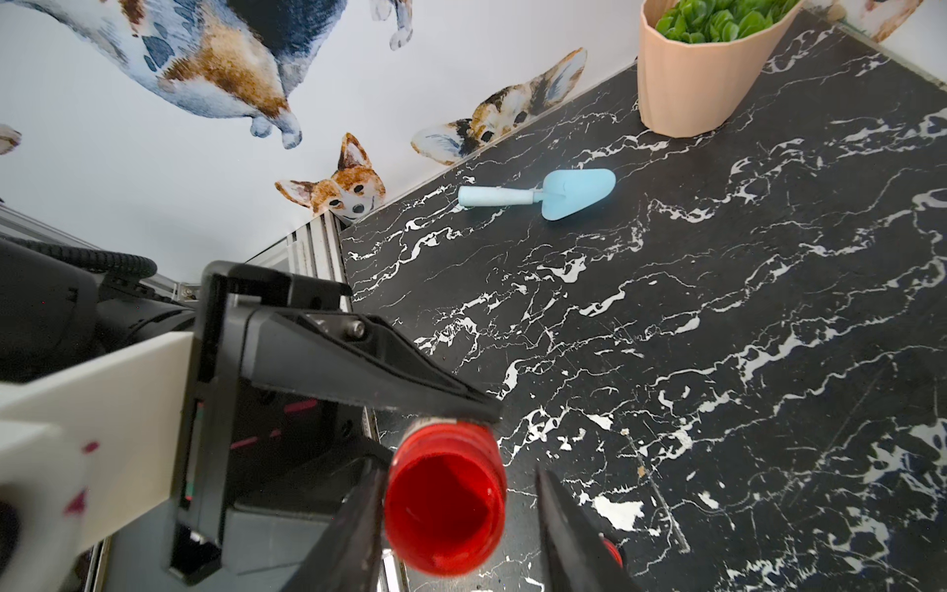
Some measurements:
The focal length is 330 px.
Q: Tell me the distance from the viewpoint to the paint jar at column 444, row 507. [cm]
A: 9.3 centimeters
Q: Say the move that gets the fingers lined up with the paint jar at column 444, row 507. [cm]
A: Left 0.5 centimeters and down 0.3 centimeters
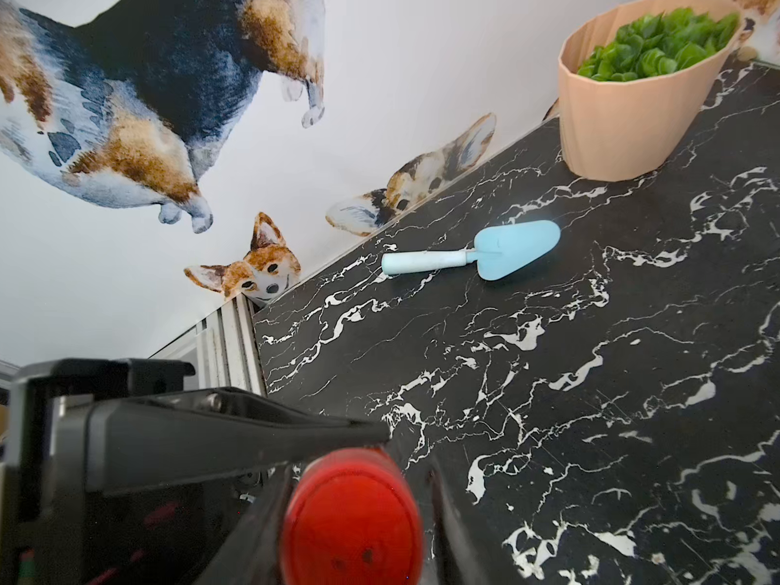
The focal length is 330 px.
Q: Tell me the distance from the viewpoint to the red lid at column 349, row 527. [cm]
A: 7.7 centimeters
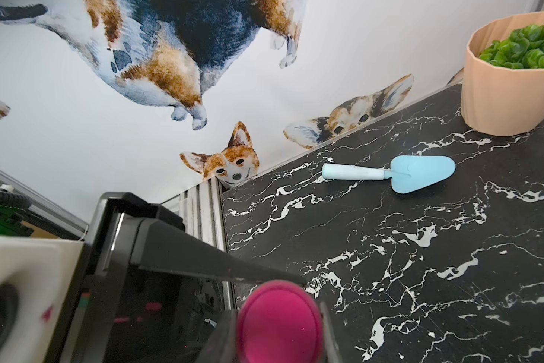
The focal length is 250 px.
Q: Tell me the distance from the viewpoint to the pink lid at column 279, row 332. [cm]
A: 9.1 centimeters
